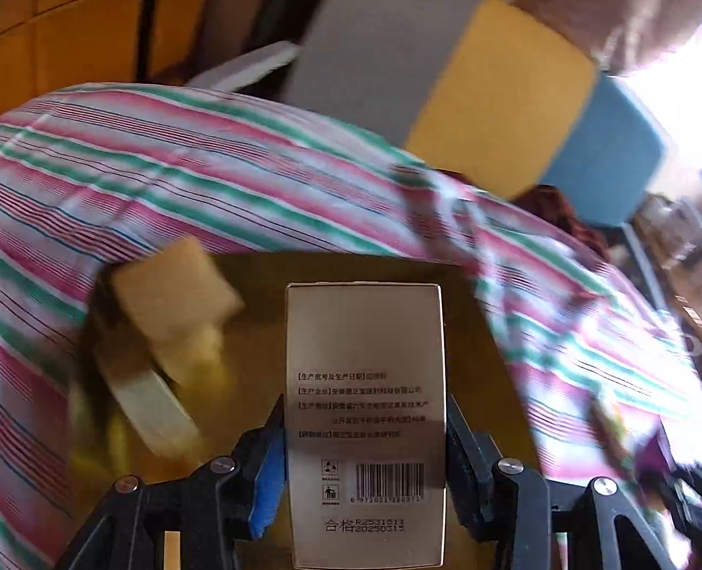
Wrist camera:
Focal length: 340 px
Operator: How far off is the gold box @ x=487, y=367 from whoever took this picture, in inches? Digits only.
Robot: 9.2
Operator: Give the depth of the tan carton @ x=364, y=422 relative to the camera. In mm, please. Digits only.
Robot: 94
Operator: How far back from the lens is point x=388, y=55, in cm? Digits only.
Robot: 72.1
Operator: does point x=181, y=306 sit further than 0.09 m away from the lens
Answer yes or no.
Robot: yes
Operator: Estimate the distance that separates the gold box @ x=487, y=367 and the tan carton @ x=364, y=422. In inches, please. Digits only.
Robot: 6.9
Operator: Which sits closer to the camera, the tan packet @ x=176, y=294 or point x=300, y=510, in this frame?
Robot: point x=300, y=510
